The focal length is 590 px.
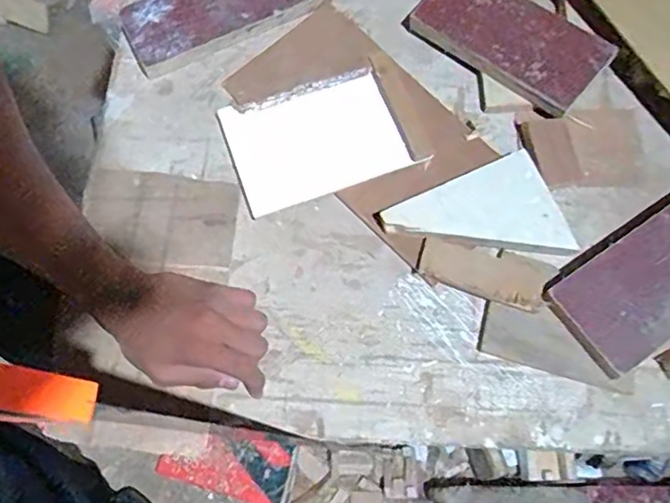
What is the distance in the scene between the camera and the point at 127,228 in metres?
0.58

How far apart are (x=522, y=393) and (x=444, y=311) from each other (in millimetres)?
96

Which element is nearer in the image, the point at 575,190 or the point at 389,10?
the point at 575,190

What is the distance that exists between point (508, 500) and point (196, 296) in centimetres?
77.2

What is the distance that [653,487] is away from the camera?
40.67 inches

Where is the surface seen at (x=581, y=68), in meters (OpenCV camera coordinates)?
(0.244, -0.181, 0.581)

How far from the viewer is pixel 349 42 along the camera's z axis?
626 millimetres

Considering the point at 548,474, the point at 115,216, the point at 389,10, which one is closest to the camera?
the point at 115,216

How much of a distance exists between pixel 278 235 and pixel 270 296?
6.2 centimetres

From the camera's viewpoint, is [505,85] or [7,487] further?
[7,487]

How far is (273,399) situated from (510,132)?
35.3 cm

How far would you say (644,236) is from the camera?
0.54m

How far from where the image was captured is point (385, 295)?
1.794 ft

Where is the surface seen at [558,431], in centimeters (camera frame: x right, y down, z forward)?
(19.0, 15.2, 49.7)

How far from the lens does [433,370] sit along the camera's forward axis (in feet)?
1.71

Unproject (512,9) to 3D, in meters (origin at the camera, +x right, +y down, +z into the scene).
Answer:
(0.188, -0.257, 0.622)

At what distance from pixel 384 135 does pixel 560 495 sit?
767 millimetres

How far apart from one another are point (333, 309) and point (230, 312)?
0.10 m

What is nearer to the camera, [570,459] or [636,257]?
[636,257]

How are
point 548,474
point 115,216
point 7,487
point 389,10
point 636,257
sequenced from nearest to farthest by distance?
point 636,257 → point 115,216 → point 389,10 → point 7,487 → point 548,474

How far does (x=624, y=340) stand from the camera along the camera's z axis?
1.634 ft

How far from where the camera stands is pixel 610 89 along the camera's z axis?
2.038 feet

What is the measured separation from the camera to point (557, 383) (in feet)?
1.68
